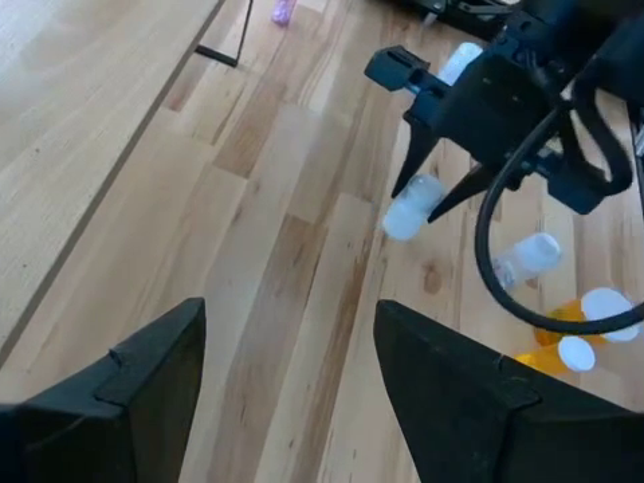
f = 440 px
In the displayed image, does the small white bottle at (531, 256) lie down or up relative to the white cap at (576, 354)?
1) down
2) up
2
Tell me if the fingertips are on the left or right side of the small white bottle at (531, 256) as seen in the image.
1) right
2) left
2
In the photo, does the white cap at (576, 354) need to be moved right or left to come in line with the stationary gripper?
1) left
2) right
1
